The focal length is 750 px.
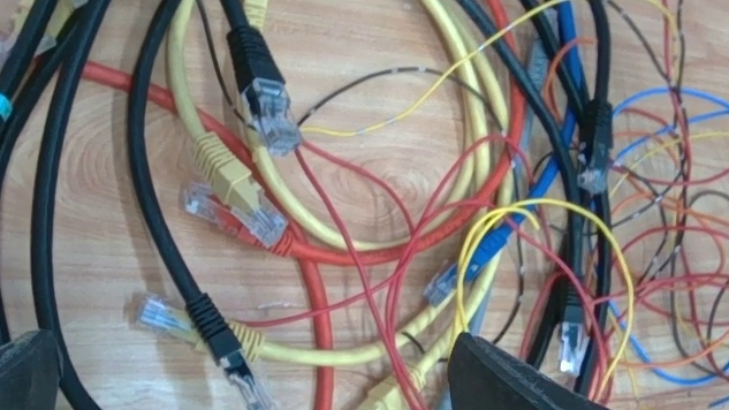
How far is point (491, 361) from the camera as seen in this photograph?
12.8 cm

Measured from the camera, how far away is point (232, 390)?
0.256 m

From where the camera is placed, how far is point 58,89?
21.1 cm

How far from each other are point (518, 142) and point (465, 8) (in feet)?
0.208

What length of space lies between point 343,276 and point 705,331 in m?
0.229

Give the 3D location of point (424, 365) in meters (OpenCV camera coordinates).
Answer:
(0.022, 0.063, 0.292)

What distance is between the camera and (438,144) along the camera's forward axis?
33.9 cm

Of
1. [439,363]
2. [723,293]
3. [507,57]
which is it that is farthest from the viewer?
[723,293]

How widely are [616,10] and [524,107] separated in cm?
12.0

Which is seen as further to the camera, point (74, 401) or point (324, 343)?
point (324, 343)

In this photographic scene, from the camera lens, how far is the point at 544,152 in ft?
1.223

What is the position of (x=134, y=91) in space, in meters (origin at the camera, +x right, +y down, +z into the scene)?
(-0.079, -0.039, 0.252)

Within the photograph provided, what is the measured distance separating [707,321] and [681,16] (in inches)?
7.02

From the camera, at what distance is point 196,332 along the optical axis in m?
0.243

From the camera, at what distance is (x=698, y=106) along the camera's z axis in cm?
46.3

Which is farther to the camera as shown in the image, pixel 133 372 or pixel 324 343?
pixel 324 343

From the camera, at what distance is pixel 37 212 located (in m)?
0.204
